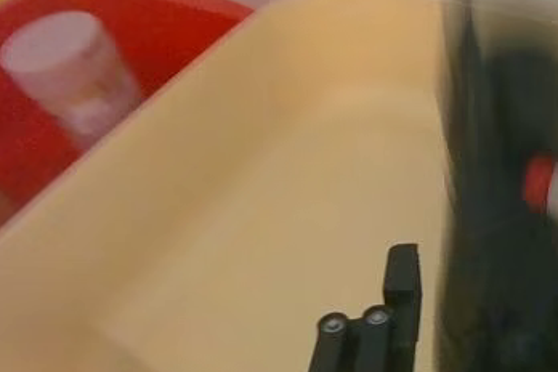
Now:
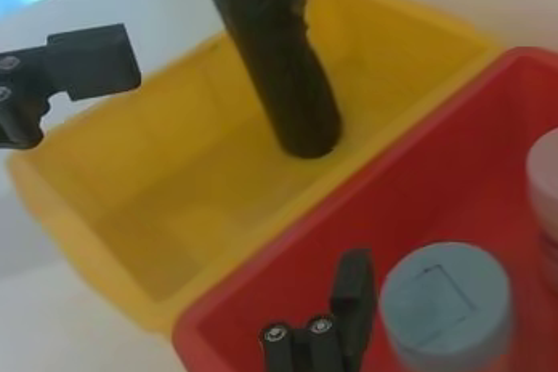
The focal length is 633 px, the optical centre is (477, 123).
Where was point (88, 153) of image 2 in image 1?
out of view
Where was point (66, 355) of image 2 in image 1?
out of view
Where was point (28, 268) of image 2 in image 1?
out of view
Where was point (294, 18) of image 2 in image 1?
out of view
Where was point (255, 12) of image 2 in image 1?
out of view
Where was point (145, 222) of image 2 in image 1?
out of view
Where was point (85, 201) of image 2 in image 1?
out of view
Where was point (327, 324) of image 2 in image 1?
on the gripper
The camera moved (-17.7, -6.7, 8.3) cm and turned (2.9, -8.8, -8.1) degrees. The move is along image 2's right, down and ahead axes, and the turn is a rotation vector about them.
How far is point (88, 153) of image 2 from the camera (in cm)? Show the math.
Match in image 1: out of view, so can't triangulate
Depth by eye ≈ 39.8 cm
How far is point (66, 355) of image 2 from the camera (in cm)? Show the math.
Match in image 1: out of view, so can't triangulate
Depth by eye ≈ 34.2 cm
